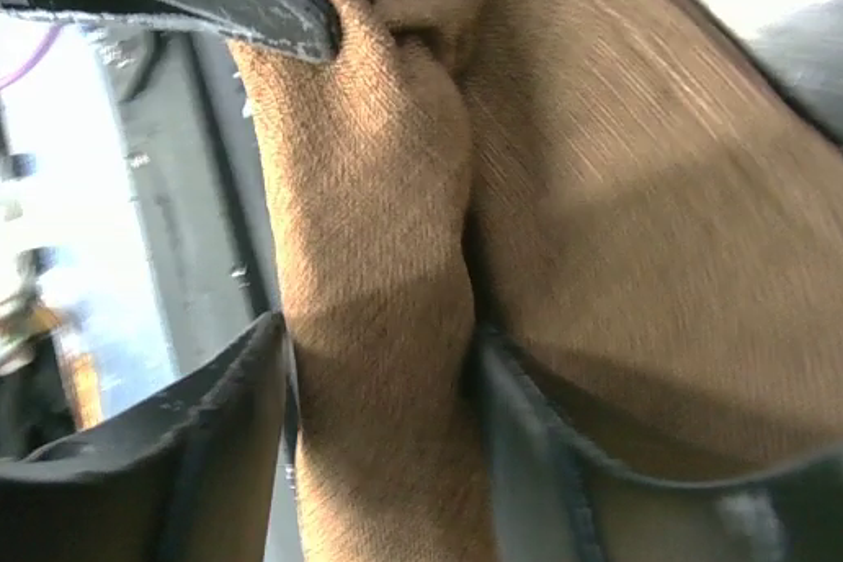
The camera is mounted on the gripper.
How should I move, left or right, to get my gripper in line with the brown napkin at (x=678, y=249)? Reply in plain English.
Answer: Compared with the jaws, the brown napkin at (x=678, y=249) is off to the right.
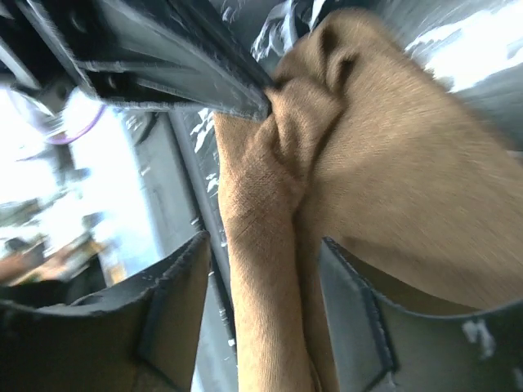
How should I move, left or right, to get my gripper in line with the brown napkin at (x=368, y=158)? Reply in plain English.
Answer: Compared with the jaws, the brown napkin at (x=368, y=158) is off to the right.
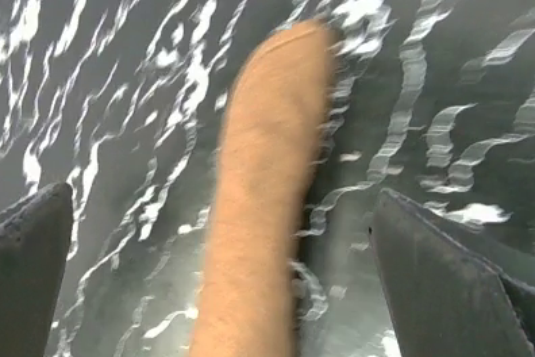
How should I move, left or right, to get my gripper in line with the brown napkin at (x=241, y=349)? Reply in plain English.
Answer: Compared with the jaws, the brown napkin at (x=241, y=349) is off to the right.
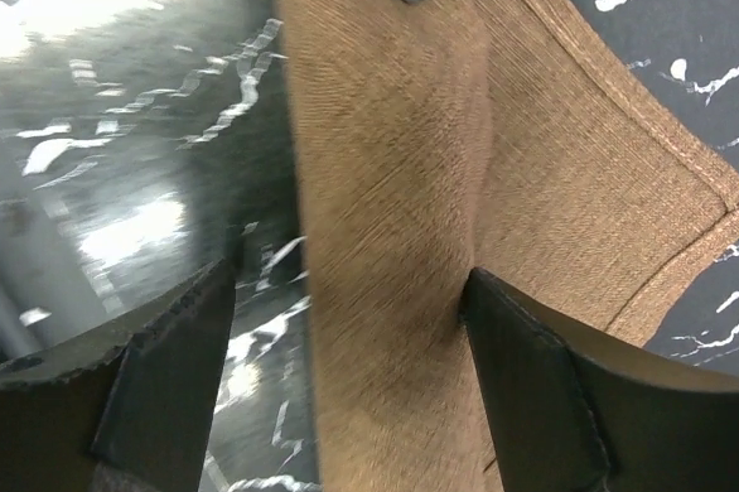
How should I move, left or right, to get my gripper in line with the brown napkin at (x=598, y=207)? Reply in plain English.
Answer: Compared with the jaws, the brown napkin at (x=598, y=207) is off to the right.
